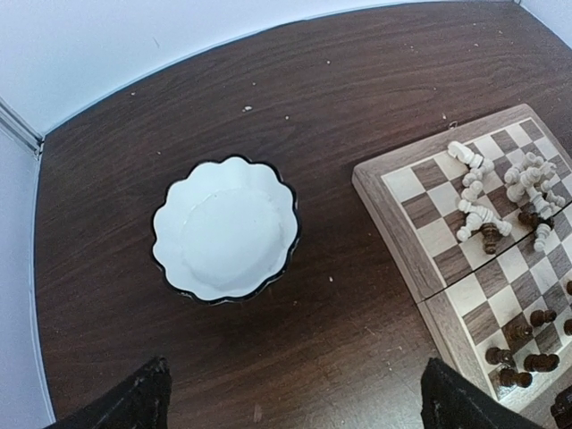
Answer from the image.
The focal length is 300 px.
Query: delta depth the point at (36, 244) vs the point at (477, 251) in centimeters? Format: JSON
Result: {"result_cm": 8.0}
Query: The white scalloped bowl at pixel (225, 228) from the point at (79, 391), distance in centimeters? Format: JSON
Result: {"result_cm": 25.8}
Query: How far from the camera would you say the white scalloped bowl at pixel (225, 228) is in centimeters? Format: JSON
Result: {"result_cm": 29.0}
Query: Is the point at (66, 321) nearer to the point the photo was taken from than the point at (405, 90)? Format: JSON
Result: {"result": true}
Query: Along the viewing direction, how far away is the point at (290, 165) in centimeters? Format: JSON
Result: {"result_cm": 32.4}
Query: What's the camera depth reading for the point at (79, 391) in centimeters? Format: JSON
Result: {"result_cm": 24.3}
